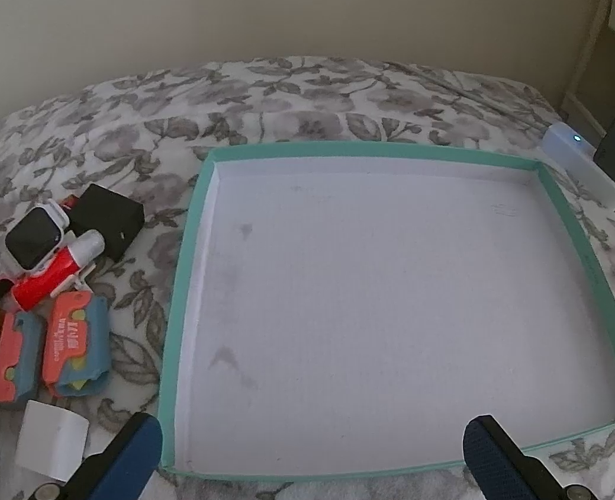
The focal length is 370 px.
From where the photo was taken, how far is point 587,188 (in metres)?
0.308

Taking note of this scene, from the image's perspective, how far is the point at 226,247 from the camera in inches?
9.77

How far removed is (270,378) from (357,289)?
77 millimetres

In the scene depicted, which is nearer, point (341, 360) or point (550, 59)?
point (341, 360)

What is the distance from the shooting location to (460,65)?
18.99 inches

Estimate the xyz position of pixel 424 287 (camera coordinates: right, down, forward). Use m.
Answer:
(0.076, 0.023, 0.227)

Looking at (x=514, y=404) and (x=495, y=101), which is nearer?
(x=514, y=404)

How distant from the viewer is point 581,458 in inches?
5.97

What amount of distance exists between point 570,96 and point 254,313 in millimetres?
617

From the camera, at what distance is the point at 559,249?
0.249m

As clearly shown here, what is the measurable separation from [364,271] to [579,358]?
0.544ft

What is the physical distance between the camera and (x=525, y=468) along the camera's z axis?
0.063 meters

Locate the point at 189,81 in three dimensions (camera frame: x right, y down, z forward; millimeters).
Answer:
(-152, -227, 427)

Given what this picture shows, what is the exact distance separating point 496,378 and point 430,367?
0.146 feet

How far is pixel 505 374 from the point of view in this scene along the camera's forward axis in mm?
189

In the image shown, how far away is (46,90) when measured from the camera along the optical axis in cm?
48.3

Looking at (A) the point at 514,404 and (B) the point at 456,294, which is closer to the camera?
(A) the point at 514,404
